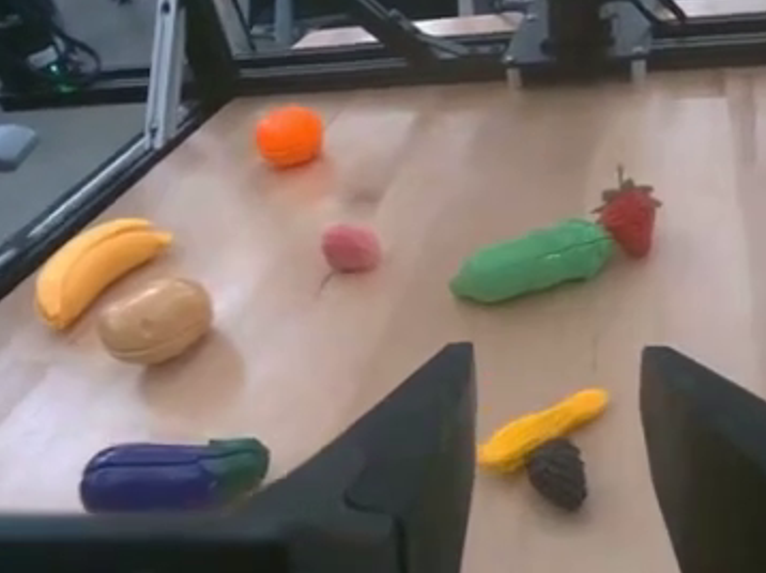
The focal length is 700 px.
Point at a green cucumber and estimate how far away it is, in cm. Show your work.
Position in the image: (561, 253)
Edge pixels: (451, 291), (610, 238)
Size in the image = √((610 − 451)² + (291 − 238)²) = 168 px
True size ≈ 9.1 cm
Distance = focal length × true size / size in the image = 700 × 9.1 / 168 = 37.9 cm
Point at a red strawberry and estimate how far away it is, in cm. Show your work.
Position in the image: (627, 208)
Edge pixels: (616, 240), (647, 186)
Size in the image = √((647 − 616)² + (240 − 186)²) = 62 px
True size ≈ 3.5 cm
Distance = focal length × true size / size in the image = 700 × 3.5 / 62 = 39.5 cm
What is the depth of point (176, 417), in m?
0.35
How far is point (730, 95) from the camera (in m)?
0.55
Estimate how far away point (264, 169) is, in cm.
56.7
